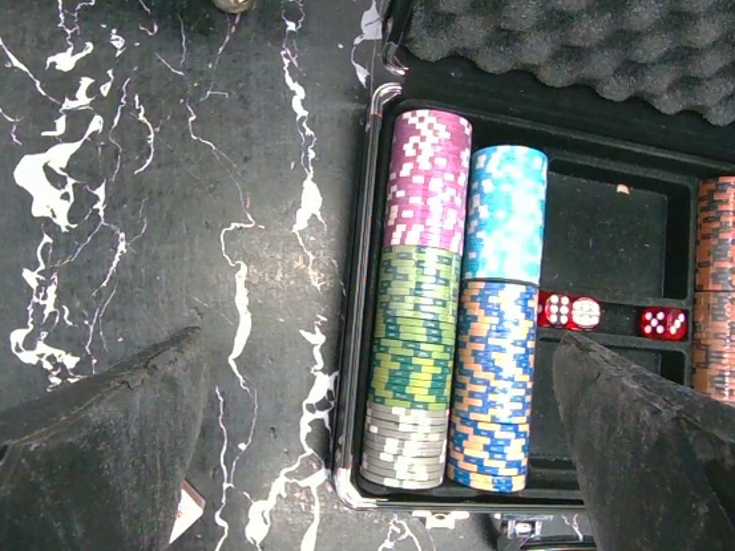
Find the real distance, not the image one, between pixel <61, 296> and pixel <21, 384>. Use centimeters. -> 4.3 centimeters.
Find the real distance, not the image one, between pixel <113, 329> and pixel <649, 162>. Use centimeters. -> 29.6 centimeters.
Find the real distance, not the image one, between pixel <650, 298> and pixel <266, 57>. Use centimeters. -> 25.3 centimeters.
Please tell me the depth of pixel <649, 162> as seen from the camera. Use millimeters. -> 316 millimeters.
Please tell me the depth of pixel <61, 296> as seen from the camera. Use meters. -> 0.275 meters.
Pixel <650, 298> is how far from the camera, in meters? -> 0.324 meters.
